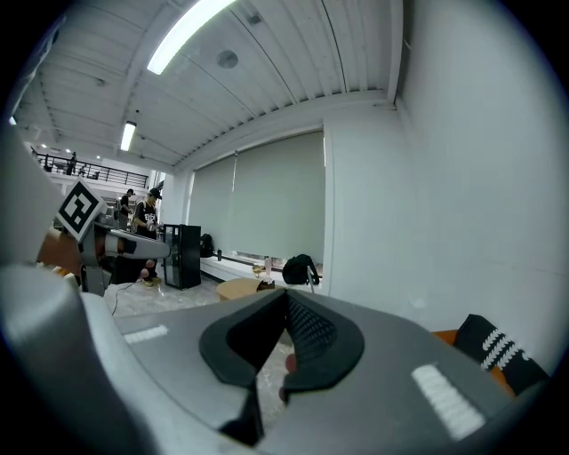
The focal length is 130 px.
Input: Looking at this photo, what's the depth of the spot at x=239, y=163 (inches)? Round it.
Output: About 92 inches
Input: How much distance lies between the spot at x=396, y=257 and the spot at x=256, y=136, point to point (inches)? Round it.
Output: About 102 inches
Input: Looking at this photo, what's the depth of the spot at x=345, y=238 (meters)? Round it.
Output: About 1.36 meters
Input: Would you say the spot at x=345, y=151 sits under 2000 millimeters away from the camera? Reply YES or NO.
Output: YES
